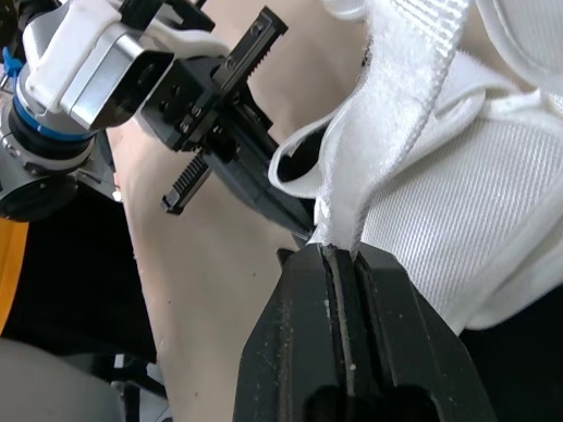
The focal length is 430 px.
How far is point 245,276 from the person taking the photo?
252 mm

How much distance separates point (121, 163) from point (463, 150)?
1.248ft

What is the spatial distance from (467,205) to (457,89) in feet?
0.134

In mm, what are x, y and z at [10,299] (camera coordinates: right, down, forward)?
(-399, 131, 640)

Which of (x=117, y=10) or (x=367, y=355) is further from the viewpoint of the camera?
(x=117, y=10)

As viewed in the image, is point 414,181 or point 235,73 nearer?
point 414,181

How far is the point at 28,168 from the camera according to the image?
0.321 meters

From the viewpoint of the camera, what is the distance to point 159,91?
20.7 centimetres

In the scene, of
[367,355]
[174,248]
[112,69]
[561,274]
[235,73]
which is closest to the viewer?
[367,355]

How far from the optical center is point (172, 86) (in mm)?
206

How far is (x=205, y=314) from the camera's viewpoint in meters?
0.268

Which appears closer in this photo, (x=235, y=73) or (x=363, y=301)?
(x=363, y=301)

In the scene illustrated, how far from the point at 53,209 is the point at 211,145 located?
0.224m

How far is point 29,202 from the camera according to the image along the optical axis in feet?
1.135

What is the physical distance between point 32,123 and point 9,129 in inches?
1.20

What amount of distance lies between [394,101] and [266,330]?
45 mm

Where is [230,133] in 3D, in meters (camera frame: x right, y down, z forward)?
(-0.025, -0.038, 0.213)

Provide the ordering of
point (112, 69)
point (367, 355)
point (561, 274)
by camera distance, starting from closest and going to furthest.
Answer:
point (367, 355) → point (561, 274) → point (112, 69)

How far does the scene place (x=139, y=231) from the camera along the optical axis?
365mm

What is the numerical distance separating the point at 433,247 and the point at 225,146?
0.395 feet

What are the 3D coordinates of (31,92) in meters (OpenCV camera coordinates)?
(-0.096, -0.045, 0.167)

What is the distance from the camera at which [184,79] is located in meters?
0.204

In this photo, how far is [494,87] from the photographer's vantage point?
0.142 meters
